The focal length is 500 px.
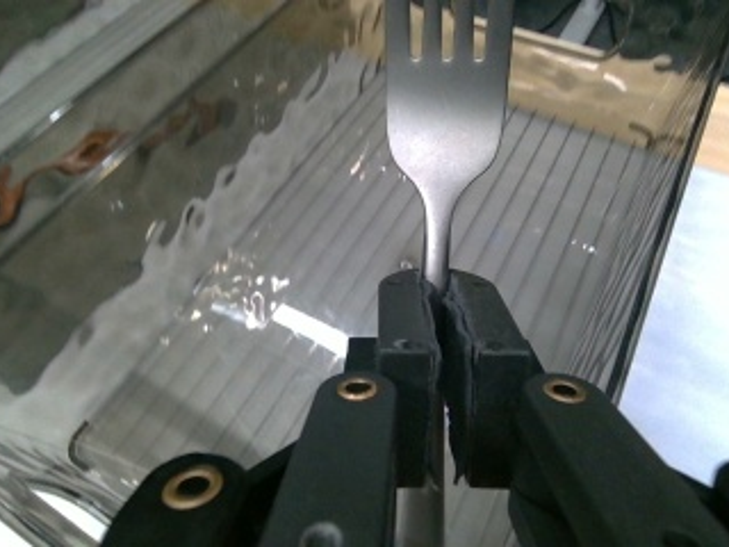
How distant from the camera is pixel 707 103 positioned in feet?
0.482

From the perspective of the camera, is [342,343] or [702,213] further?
[702,213]

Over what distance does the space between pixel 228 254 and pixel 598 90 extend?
0.191 m

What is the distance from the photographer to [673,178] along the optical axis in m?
0.139

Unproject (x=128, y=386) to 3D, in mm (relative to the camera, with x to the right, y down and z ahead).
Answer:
(-90, 43, 192)

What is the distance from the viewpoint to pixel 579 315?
0.196 metres

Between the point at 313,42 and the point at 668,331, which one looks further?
the point at 313,42

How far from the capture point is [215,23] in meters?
0.198

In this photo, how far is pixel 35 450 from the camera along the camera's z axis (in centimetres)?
18.2

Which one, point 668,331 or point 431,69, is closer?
point 431,69

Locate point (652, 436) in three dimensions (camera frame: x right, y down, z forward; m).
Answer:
(0.100, 0.057, 0.168)

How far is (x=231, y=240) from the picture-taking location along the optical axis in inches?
8.75

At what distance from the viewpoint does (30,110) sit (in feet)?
0.930

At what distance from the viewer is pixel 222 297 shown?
209mm

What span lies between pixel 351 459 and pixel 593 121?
0.241 m

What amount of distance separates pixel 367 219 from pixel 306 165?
46 mm

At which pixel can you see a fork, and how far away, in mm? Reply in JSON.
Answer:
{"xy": [449, 103], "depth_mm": 82}

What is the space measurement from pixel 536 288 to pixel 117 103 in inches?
6.86
